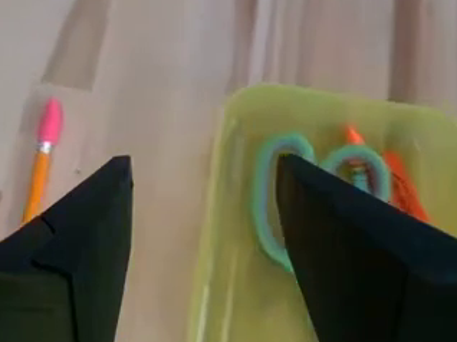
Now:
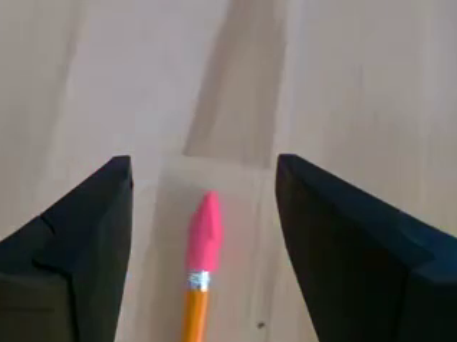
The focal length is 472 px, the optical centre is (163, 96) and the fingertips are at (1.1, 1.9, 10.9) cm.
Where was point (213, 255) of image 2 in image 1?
[54, 135]
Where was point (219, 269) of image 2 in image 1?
[57, 144]
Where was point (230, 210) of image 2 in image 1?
[66, 111]
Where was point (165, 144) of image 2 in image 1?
[32, 76]
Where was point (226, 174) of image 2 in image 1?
[65, 92]
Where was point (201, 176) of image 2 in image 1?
[52, 93]
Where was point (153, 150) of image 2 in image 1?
[24, 80]
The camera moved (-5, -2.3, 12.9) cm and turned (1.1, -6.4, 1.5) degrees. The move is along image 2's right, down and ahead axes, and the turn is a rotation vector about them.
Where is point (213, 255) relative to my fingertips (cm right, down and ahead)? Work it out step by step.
Match in image 1: (54, 135)
Lens distortion: small
Without the rotation = (54, 135) rotated by (-1.1, 6.4, -1.5) degrees = (109, 145)
Shift in y = 145 - 255 = -110 px
Pixels from centre = 145 - 96 = 49 px
Depth = (focal length · move down - pixels from centre · move ahead) / shift = (472 · (-2.3) - 49 · 12.9) / (-110) = (-1085.6 - 632.1) / (-110) = -1717.7 / (-110) = 15.6 cm
Right of the camera = (x - centre x) · depth / focal length = (213 - 163) · 15.6 / 472 = 1.7 cm
Down from the camera = (y - centre y) · depth / focal length = (255 - 96) · 15.6 / 472 = 5.3 cm
From the fingertips = (right, down, depth) - fingertips = (1.7, 5.3, 15.6) - (1.1, 1.9, 10.9) = (0.6, 3.4, 4.7) cm
Between the fingers? no
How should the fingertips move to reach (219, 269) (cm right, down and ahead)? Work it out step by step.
Match in image 1: (57, 144)
Lens distortion: small
Without the rotation = (57, 144) rotated by (-1.1, 6.4, -1.5) degrees = (112, 154)
Shift in y = 154 - 269 = -115 px
Pixels from centre = 154 - 96 = 58 px
Depth = (focal length · move down - pixels from centre · move ahead) / shift = (472 · (-2.3) - 58 · 12.9) / (-115) = (-1085.6 - 748.2) / (-115) = -1833.8 / (-115) = 15.9 cm
Right of the camera = (x - centre x) · depth / focal length = (219 - 163) · 15.9 / 472 = 1.9 cm
Down from the camera = (y - centre y) · depth / focal length = (269 - 96) · 15.9 / 472 = 5.8 cm
From the fingertips = (right, down, depth) - fingertips = (1.9, 5.8, 15.9) - (1.1, 1.9, 10.9) = (0.8, 3.9, 5.0) cm
Between the fingers? no
